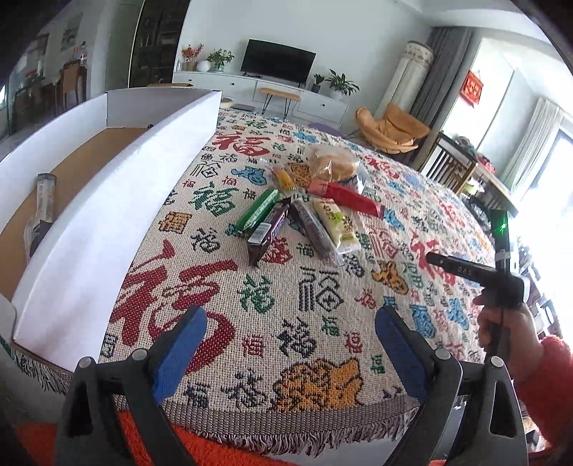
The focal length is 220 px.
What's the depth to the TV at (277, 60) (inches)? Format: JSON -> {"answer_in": 80.0}
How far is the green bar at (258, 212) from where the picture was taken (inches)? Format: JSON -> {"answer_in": 9.9}
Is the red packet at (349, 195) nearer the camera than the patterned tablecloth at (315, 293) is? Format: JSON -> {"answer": false}
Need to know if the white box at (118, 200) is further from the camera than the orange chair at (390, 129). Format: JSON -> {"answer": false}
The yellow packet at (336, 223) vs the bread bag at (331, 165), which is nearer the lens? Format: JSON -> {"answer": "yellow packet"}
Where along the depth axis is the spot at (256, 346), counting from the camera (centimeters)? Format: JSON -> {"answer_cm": 17.2}
